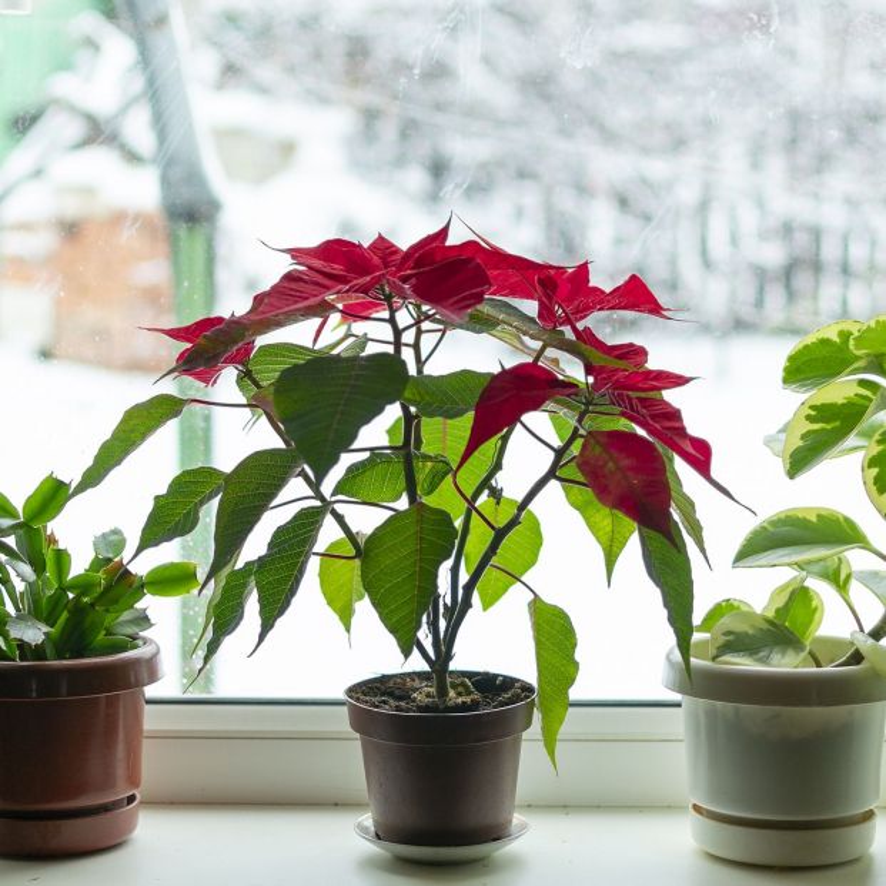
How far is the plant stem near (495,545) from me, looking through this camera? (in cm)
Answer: Close to 121.7 cm.
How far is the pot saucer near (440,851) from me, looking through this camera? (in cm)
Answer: Close to 124.7 cm.
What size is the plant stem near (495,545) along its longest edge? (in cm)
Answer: Best guess, 17.1 cm.
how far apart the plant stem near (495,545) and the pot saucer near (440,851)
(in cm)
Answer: Somewhere around 20.5 cm.
